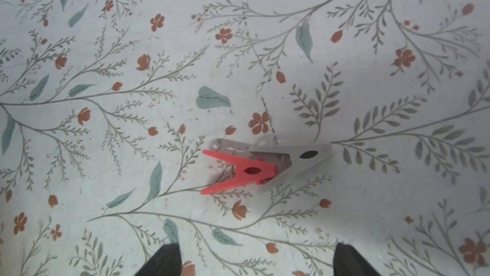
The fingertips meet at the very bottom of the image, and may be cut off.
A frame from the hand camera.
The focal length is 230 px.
Move the end effector until it points at the grey peg at 299,156 — how far in each direction, sideways and vertical? Round it. Answer in a sentence. -> The horizontal and vertical correction to target the grey peg at 299,156 is 3 cm to the right and 1 cm up.
whats the distance gripper tips -> the red peg at 239,171
Round it. Answer in a sentence. -> The gap between the jaw tips and the red peg at 239,171 is about 7 cm.
